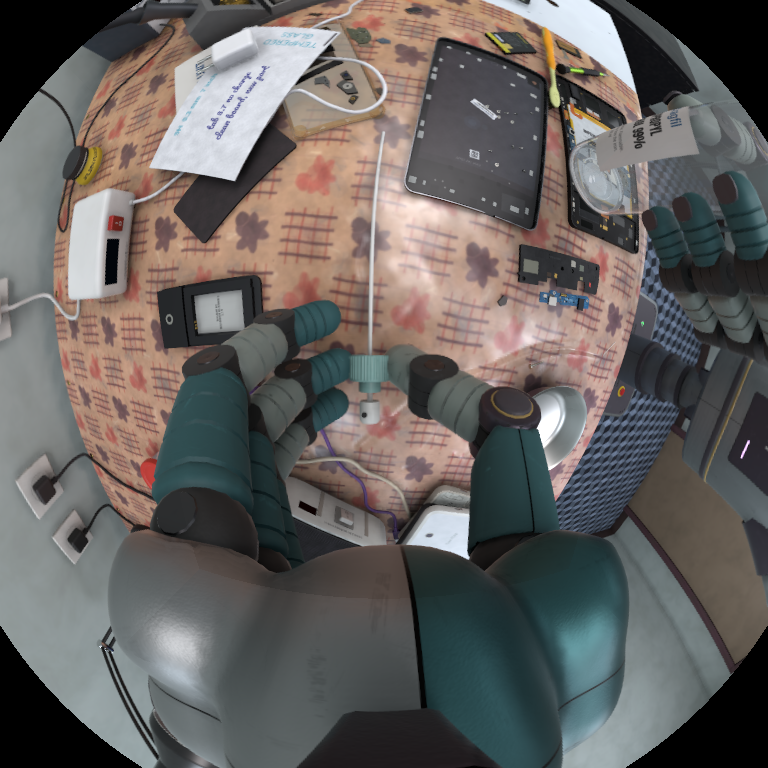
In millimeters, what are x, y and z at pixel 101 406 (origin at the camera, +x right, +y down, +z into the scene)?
(-402, 32, 239)

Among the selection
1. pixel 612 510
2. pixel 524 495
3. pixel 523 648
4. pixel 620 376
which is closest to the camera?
pixel 523 648

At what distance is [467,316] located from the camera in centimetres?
22.9

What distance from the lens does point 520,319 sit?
0.759ft

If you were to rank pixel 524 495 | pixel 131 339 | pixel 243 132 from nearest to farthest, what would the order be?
pixel 524 495 → pixel 243 132 → pixel 131 339

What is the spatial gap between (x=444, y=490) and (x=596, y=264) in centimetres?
29.9

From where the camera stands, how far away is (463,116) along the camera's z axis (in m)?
0.15

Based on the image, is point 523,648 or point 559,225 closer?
point 523,648

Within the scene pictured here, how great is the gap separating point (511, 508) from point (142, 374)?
1.177 feet

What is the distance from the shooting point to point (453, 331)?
0.766 feet

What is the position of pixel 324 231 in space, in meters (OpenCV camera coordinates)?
(-0.048, -0.124, 0.195)

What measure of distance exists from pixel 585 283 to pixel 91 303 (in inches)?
22.44

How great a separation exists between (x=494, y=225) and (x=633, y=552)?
3032 millimetres

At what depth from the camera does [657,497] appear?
53.08 inches

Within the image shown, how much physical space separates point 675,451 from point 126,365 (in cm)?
297.0

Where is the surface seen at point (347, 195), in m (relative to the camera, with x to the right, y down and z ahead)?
(-0.030, -0.153, 0.184)

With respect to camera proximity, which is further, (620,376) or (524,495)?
(620,376)

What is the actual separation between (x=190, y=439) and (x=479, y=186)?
10.23 inches

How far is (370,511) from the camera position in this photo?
0.31m

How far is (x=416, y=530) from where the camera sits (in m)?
0.28

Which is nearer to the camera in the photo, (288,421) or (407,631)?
(407,631)

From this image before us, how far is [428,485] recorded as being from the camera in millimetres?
301

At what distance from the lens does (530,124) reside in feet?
0.50
